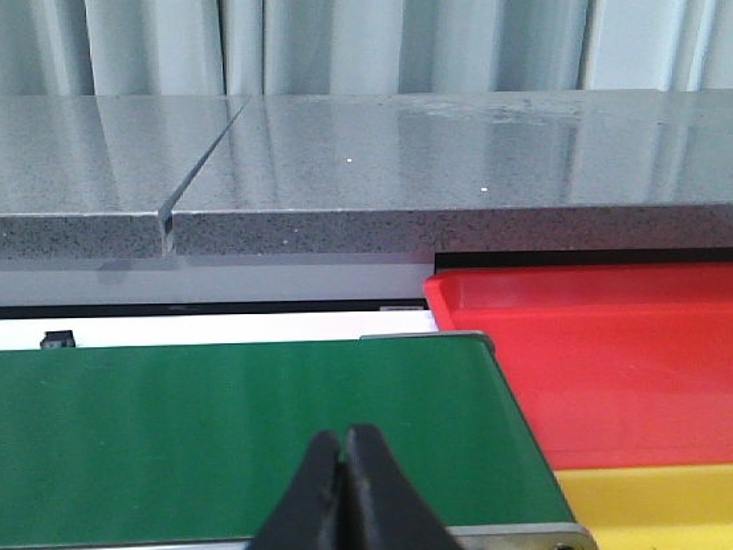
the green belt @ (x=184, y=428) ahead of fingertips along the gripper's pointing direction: 17.2 centimetres
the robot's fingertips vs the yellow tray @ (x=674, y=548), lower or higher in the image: higher
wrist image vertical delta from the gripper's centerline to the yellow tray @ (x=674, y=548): down 15.9 centimetres
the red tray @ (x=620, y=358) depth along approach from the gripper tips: 34.9 centimetres
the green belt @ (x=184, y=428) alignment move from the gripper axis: left 7.7 centimetres, then down 9.5 centimetres
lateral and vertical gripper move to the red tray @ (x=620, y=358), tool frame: right 20.6 centimetres, then down 14.1 centimetres
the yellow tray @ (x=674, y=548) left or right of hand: right
